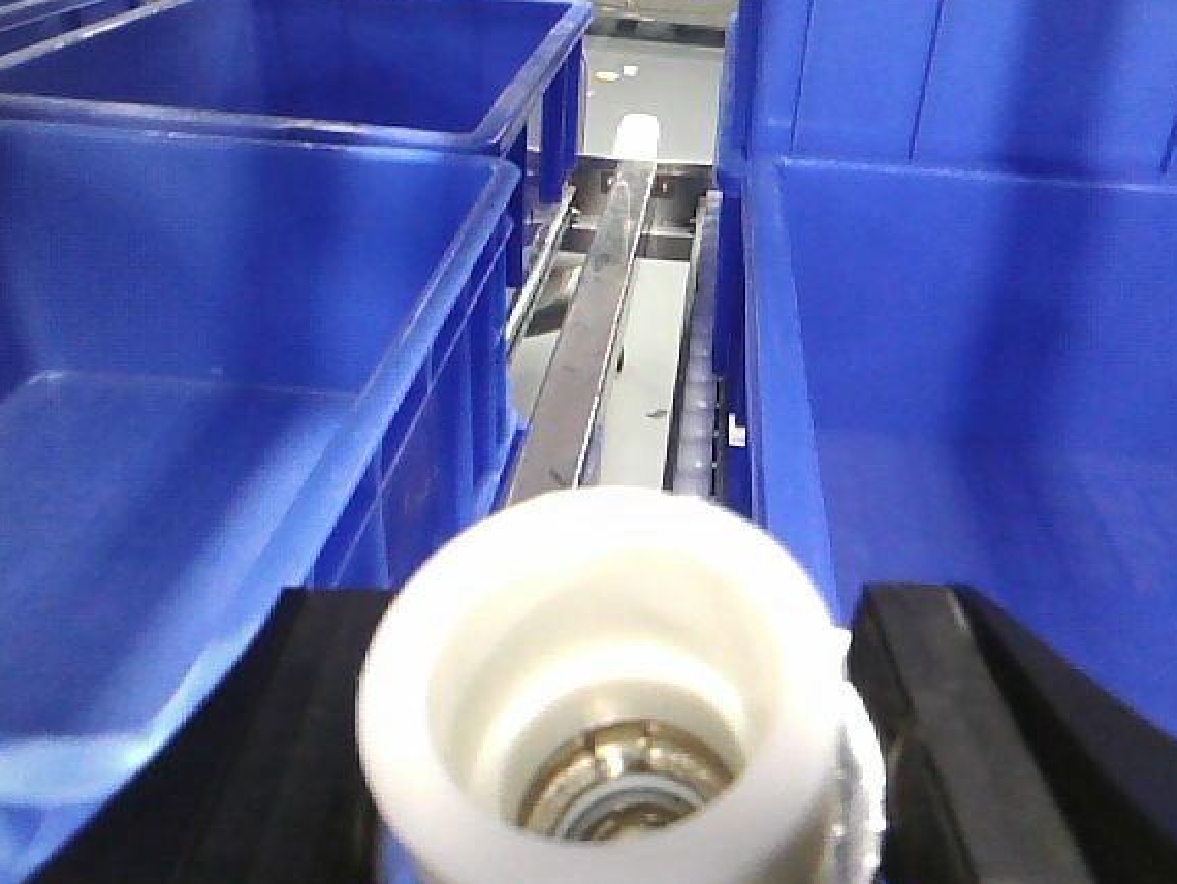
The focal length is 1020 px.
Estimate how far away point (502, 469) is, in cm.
59.0
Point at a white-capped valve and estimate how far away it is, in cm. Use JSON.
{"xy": [612, 697], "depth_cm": 10.8}
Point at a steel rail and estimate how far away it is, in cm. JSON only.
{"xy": [591, 331], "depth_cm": 70.0}
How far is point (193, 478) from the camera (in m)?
0.560
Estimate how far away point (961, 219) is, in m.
0.554
